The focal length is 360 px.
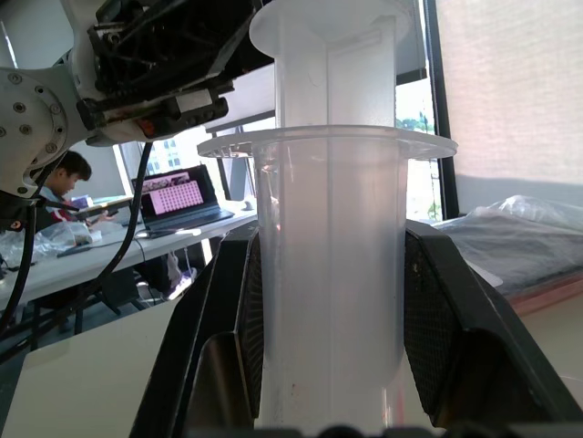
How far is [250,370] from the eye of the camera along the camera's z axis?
2.61 inches

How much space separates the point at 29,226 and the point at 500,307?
0.923 ft

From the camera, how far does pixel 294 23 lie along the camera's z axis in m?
0.081

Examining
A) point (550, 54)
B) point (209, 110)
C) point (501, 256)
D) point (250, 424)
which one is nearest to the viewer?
point (250, 424)

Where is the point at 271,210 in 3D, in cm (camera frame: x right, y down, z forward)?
(-0.4, -0.2, 8.0)

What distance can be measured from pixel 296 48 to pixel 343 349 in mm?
69

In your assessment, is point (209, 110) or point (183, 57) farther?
point (209, 110)

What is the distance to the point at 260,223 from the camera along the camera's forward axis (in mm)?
84

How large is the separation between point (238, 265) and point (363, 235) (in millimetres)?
27

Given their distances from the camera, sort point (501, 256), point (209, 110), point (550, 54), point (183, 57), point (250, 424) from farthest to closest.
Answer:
point (550, 54), point (501, 256), point (209, 110), point (183, 57), point (250, 424)

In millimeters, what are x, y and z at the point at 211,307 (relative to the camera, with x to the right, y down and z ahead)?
(-13, 15, 64)

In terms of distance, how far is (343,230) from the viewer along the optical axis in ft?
0.244

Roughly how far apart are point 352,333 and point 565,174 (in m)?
0.928

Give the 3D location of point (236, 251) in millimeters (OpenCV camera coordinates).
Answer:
(-11, 7, 78)

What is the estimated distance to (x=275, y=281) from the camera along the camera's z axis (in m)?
0.080

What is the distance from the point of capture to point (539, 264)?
1.356 ft

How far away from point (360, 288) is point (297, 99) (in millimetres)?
45

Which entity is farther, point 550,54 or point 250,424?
point 550,54

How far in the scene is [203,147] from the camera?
0.081m

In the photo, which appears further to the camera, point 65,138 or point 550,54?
point 550,54

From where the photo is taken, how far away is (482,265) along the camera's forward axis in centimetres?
42.6

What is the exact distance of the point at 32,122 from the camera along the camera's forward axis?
0.202 meters
